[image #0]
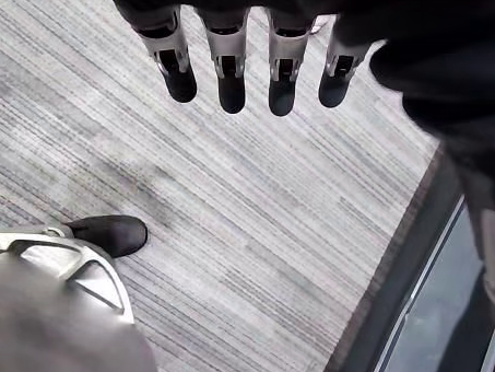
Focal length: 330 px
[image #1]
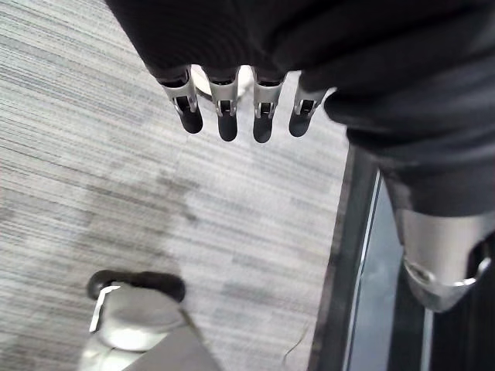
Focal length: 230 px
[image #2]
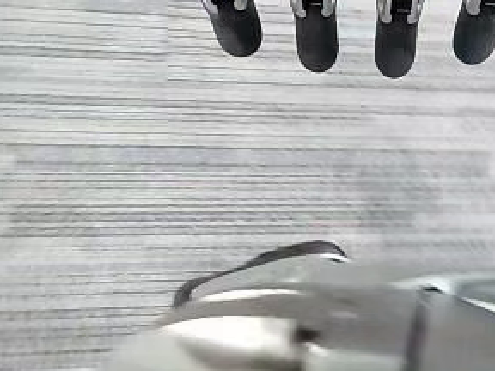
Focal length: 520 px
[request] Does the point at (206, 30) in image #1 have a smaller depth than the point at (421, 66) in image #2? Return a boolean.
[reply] true
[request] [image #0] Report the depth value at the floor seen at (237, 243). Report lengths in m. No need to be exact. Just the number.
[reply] 0.60
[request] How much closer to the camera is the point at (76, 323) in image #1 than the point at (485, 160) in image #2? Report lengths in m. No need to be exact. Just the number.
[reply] 0.12
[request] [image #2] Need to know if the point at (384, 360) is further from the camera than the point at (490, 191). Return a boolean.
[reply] false
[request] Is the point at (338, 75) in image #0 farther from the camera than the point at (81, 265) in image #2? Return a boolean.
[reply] false
